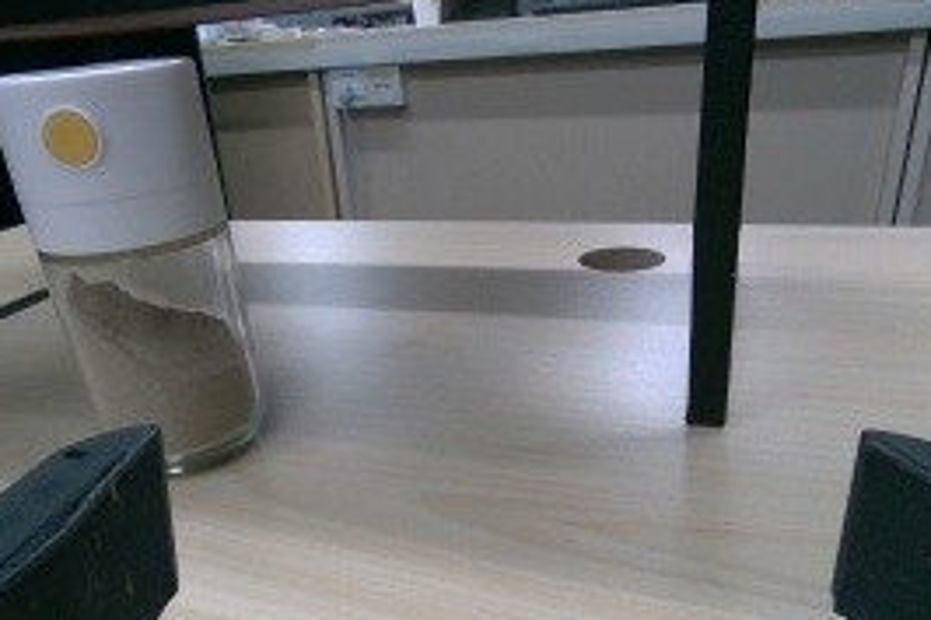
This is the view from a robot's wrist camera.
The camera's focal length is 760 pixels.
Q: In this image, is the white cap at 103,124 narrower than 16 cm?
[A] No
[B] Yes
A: [B] Yes
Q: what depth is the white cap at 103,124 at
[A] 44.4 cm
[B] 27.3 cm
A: [B] 27.3 cm
